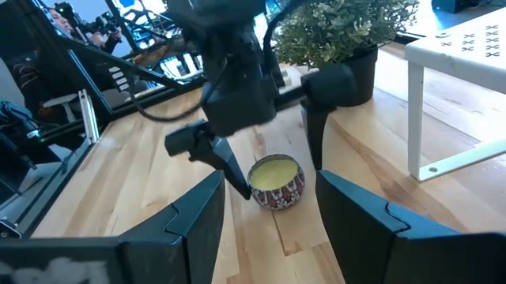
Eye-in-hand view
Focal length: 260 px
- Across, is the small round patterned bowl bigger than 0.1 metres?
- nope
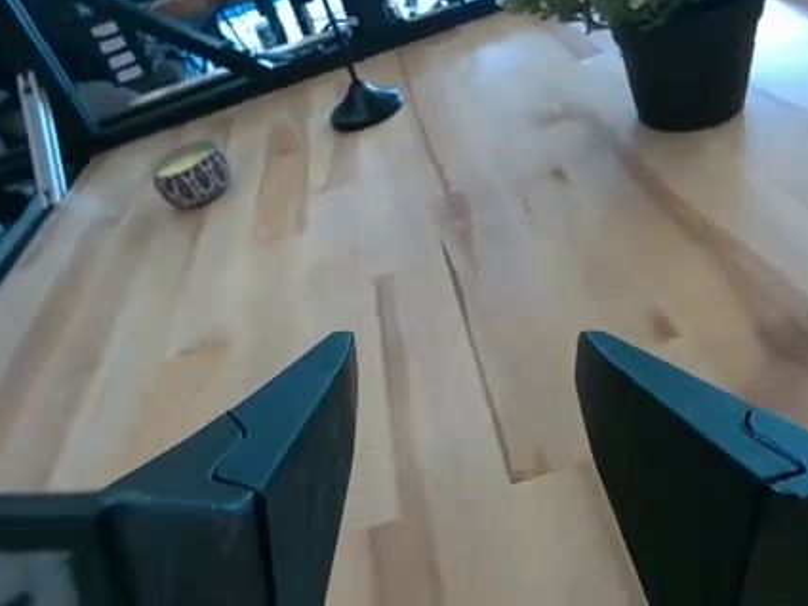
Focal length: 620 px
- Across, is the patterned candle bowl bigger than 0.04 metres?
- yep
